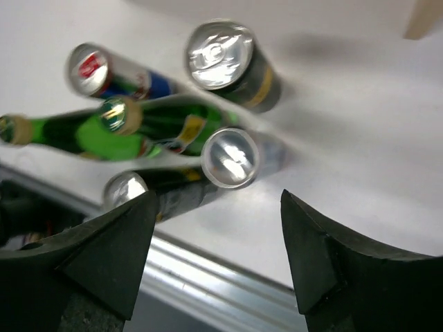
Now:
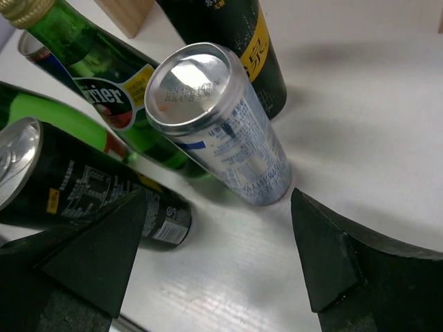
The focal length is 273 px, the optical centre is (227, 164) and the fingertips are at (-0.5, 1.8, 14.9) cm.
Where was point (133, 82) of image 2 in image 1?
[184, 133]
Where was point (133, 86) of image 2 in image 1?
[184, 135]
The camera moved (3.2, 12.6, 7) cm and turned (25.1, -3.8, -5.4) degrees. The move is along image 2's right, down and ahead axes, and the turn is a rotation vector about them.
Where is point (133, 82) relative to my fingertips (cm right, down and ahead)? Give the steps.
Match in image 1: (184, 133)
Lens distortion: small
Corrected for the turn = (184, 133) rotated by (-25.1, 3.8, 5.4) degrees = (198, 252)
Parallax in y = 252 - 82 = 170 px
Pixels from centre = 252 - 164 = 88 px
Depth = (focal length × move down - pixels from centre × move ahead) / parallax = (273 × 12.6 - 88 × 7) / 170 = (3439.8 - 616) / 170 = 2823.8 / 170 = 16.6 cm
Right of the camera = (x - centre x) × depth / focal length = (133 - 227) × 16.6 / 273 = -5.7 cm
Down from the camera = (y - centre y) × depth / focal length = (82 - 164) × 16.6 / 273 = -5.0 cm
Offset = (right, down, depth) - fingertips = (-5.7, -5.0, 16.6) - (-0.5, 1.8, 14.9) = (-5.2, -6.8, 1.7) cm
Is that point where the fingertips would close? no
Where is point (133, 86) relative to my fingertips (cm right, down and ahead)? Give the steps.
Match in image 1: (184, 135)
Lens distortion: small
Corrected for the turn = (184, 135) rotated by (-25.1, 3.8, 5.4) degrees = (198, 254)
Parallax in y = 254 - 86 = 168 px
Pixels from centre = 254 - 164 = 90 px
Depth = (focal length × move down - pixels from centre × move ahead) / parallax = (273 × 12.6 - 90 × 7) / 168 = (3439.8 - 630) / 168 = 2809.8 / 168 = 16.7 cm
Right of the camera = (x - centre x) × depth / focal length = (133 - 227) × 16.7 / 273 = -5.8 cm
Down from the camera = (y - centre y) × depth / focal length = (86 - 164) × 16.7 / 273 = -4.8 cm
Offset = (right, down, depth) - fingertips = (-5.8, -4.8, 16.7) - (-0.5, 1.8, 14.9) = (-5.3, -6.6, 1.8) cm
Is that point where the fingertips would close? no
